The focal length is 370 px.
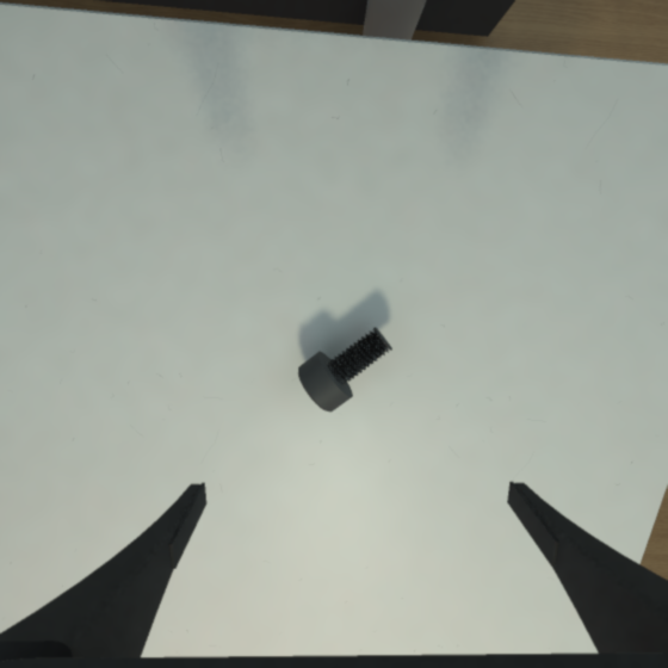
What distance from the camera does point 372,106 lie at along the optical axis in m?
0.227

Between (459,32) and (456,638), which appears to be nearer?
(456,638)

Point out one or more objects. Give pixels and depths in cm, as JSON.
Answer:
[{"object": "bolt", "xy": [340, 370], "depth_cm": 24.1}]

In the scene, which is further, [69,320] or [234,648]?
[234,648]

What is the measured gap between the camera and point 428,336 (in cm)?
26.4

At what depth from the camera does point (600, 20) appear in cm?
76.6

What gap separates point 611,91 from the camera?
0.226 m

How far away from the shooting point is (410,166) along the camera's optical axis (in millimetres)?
236

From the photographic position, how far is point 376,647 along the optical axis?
0.336 meters

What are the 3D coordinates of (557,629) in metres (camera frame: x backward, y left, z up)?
(-0.331, -0.199, -0.263)

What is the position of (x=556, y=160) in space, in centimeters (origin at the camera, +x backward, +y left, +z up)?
(-23.5, -14.1, 11.0)

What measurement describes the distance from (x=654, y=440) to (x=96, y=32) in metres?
0.468

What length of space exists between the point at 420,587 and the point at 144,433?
10.34 inches

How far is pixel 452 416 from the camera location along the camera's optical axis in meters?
0.279

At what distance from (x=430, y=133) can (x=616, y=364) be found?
21.0 centimetres

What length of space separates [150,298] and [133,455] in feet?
0.409

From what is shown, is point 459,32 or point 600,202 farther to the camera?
point 459,32

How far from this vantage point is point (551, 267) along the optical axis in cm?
25.2
